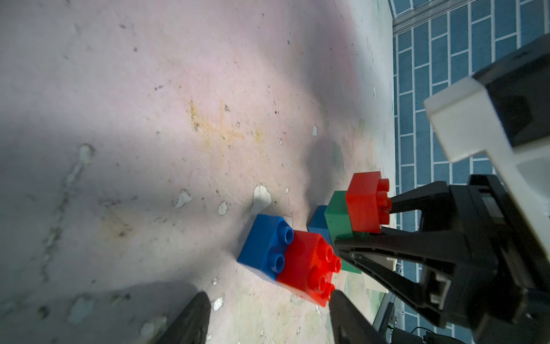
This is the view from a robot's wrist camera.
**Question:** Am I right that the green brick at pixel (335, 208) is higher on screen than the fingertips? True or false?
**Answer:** true

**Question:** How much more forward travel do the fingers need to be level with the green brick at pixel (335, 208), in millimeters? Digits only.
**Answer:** 69

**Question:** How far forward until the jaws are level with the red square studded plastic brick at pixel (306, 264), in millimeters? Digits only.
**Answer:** 12

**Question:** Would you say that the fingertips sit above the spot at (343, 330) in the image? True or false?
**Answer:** true

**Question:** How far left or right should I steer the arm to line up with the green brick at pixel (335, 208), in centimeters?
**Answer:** 5 to the right

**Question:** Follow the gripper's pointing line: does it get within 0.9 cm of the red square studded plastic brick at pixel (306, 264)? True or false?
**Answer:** false

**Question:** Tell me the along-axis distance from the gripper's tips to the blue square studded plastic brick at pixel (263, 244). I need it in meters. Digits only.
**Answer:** 0.02

